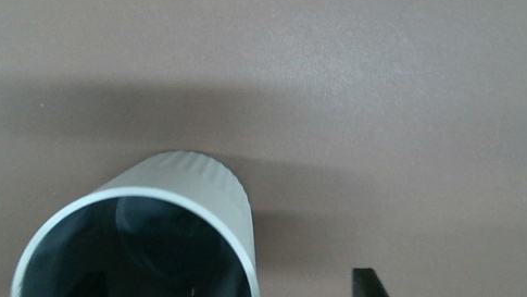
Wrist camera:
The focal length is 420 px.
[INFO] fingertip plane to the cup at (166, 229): 5.9cm.
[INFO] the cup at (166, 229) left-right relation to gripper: Left.
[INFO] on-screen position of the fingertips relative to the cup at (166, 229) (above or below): Below.
